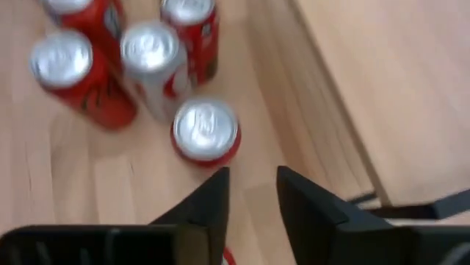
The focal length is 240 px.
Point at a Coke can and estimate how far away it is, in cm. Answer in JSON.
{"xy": [69, 67], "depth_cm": 20.8}
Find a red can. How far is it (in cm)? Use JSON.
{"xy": [206, 132], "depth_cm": 19.8}
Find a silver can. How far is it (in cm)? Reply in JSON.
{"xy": [154, 55], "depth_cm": 21.9}
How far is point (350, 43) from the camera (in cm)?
21.3
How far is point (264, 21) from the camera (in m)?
0.394
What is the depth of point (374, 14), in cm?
22.6
